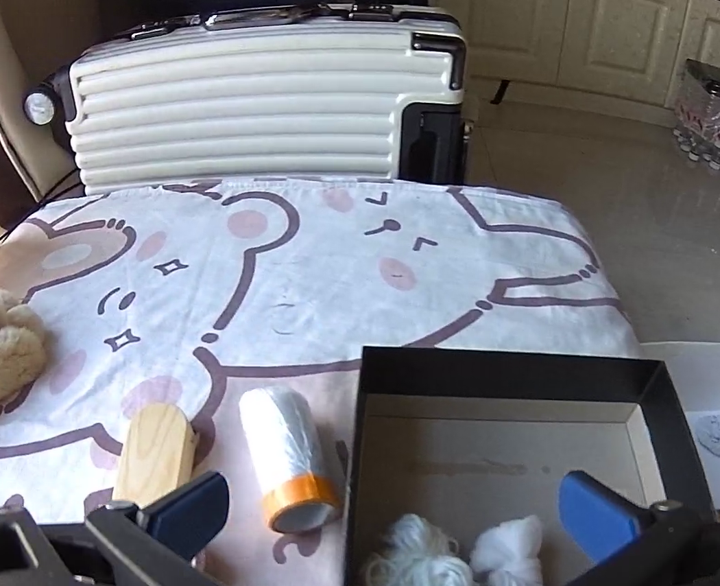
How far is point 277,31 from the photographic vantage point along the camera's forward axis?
50.4 cm

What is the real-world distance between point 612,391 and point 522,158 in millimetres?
862

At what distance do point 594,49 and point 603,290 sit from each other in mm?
1089

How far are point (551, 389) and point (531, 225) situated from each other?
0.850 ft

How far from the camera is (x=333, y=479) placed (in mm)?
310

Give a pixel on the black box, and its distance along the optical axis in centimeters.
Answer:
(508, 368), 30.8 centimeters

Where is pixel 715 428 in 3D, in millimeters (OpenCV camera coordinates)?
(420, 151, 481)

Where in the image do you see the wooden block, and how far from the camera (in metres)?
(156, 453), 0.300 metres

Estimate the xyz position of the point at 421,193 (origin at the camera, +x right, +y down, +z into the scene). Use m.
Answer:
(0.067, -0.111, 0.560)

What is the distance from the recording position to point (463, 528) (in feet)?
0.919

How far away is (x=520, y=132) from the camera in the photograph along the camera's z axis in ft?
3.892

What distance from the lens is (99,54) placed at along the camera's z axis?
20.44 inches

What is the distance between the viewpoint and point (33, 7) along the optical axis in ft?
1.682

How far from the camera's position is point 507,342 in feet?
1.309

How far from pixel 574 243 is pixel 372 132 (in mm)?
255

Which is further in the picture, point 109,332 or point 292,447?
point 109,332

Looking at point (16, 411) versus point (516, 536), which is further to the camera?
point (16, 411)

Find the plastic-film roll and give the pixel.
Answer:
(289, 453)

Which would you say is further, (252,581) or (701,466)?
(252,581)

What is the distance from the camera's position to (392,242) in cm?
50.6
